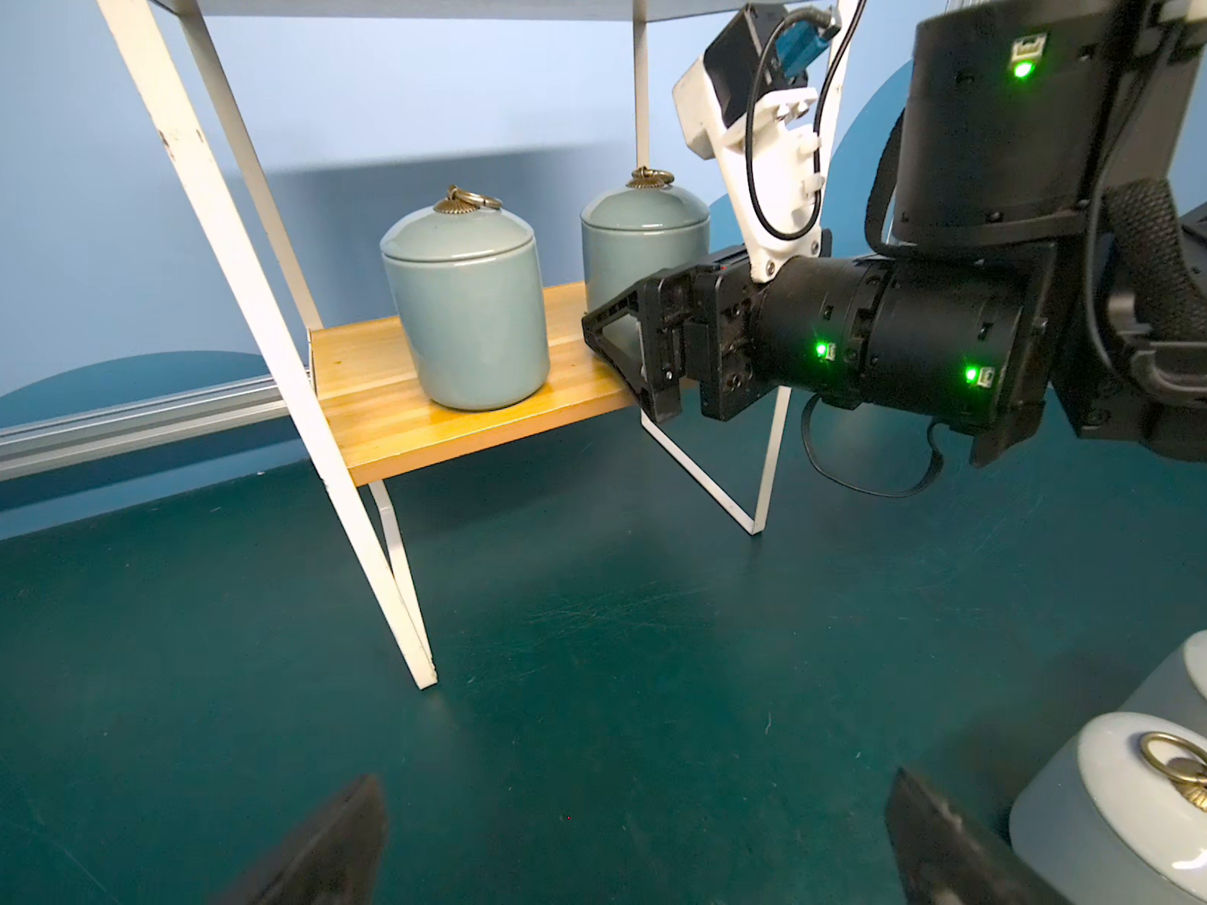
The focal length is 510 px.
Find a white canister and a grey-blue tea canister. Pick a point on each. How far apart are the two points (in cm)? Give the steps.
White canister: at (1123, 834), depth ≈ 19.1 cm
Grey-blue tea canister: at (459, 253), depth ≈ 22.6 cm
Gap across the image ≈ 34.4 cm
Depth gap = 22.6 - 19.1 = 3.5 cm
Distance = √(gap across the image² + depth gap²) = √(34.4² + 3.5²) = 34.6 cm
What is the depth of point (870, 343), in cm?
18.7
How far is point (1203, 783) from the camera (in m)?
0.193
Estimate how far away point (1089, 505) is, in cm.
43.8
